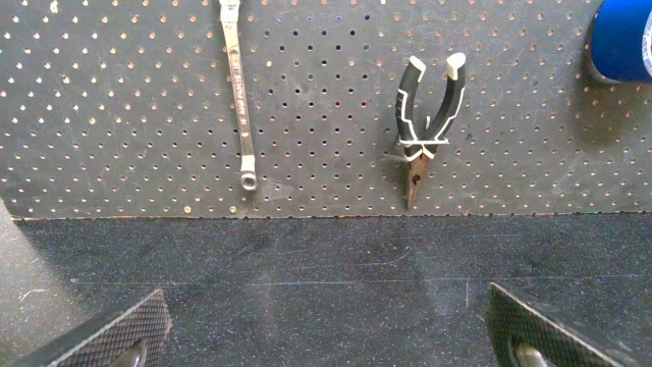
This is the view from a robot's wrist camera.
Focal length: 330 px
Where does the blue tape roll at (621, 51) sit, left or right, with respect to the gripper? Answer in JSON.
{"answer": "right"}
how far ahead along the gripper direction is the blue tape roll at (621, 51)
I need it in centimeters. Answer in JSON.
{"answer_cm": 24.6}
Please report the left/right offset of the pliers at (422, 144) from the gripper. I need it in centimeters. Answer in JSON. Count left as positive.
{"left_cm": -8.1}
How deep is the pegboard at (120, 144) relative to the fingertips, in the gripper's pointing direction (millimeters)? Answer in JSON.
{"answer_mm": 240}
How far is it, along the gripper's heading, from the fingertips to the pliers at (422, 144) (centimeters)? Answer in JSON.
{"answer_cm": 22.5}
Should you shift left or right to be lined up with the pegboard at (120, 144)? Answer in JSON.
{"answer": "left"}
